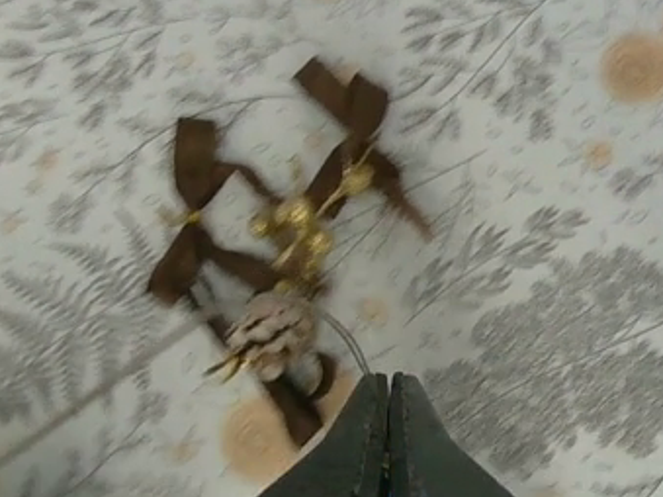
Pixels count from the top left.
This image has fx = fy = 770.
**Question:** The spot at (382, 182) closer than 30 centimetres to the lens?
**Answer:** no

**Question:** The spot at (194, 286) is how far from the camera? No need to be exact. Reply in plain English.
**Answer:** Roughly 42 centimetres.

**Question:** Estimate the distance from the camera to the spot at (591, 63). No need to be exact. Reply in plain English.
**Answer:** Around 41 centimetres.

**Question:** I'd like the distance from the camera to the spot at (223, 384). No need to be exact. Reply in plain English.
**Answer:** Maybe 41 centimetres.

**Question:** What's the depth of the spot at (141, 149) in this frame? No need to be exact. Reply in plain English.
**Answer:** Roughly 44 centimetres from the viewpoint.

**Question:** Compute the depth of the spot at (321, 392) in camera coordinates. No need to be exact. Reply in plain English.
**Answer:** It's 39 centimetres away.

